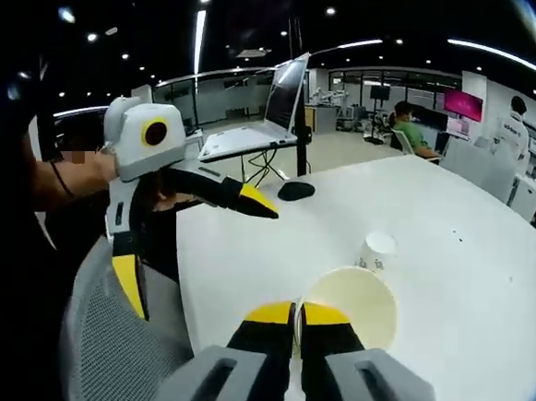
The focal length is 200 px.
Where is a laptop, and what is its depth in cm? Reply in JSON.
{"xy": [274, 132], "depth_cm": 56.9}
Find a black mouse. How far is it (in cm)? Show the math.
Location: (292, 192)
Edges: (279, 191), (314, 191)
Apparent span = 314 - 279 = 35 px
True span ≈ 10.0 cm
Distance from the camera = focal length × true span / apparent span = 200 × 10.0 / 35 = 57.1 cm
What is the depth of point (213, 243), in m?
0.389
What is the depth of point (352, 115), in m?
4.405
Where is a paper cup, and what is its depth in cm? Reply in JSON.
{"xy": [352, 289], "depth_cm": 12.3}
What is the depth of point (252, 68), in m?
4.570
